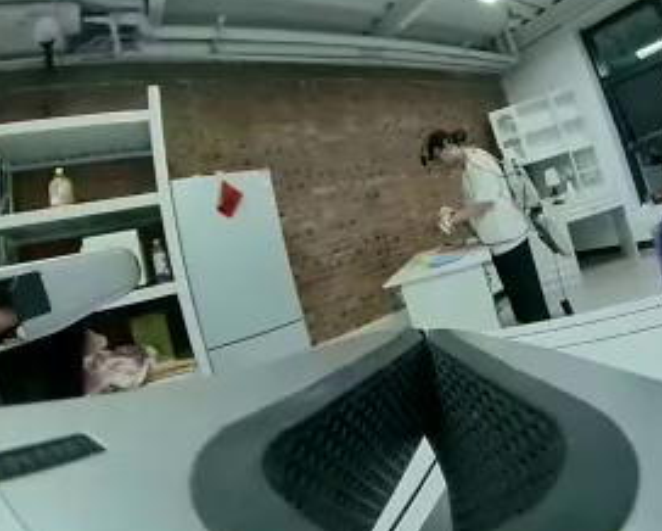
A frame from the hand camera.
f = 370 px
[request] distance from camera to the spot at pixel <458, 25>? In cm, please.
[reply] The camera sees the spot at pixel <458, 25> at a depth of 310.8 centimeters.
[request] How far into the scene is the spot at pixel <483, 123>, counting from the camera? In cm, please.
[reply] The estimated depth of the spot at pixel <483, 123> from the camera is 359.6 centimeters.
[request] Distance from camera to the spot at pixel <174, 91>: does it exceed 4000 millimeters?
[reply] nope
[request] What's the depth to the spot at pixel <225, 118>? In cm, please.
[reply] The estimated depth of the spot at pixel <225, 118> from the camera is 260.0 centimeters.
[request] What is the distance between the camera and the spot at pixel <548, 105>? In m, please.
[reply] The distance between the lens and the spot at pixel <548, 105> is 3.060 meters.
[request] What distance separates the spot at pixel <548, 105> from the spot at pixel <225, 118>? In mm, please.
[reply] The spot at pixel <548, 105> and the spot at pixel <225, 118> sit about 3110 millimeters from each other.
